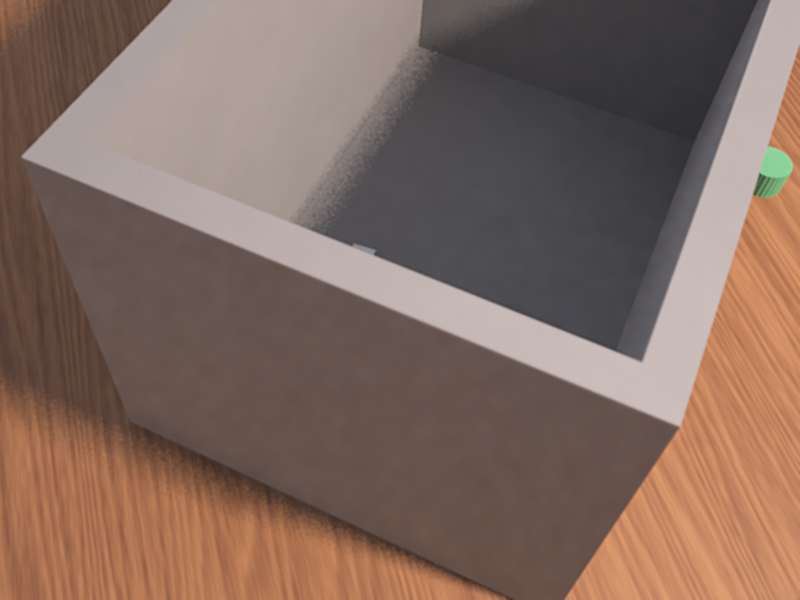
Q: Report the depth value at the spot at pixel (511, 235). Give it in cm. Round it.
A: 48 cm
Q: What's the range from the camera to the spot at pixel (650, 173)? Give it in cm. Round it.
A: 51 cm
Q: Is the spot at pixel (652, 229) at a shallower depth than the spot at pixel (75, 282)? Answer yes or no.
A: no
Q: Tell which is farther away: the spot at pixel (789, 434) or the spot at pixel (593, 98).
A: the spot at pixel (593, 98)
Q: Report the depth value at the spot at pixel (370, 125). Give it in cm. Round it.
A: 52 cm
Q: Can you estimate how far the spot at pixel (593, 98) is from the spot at pixel (511, 235)? Give it in cm. Round it.
A: 11 cm
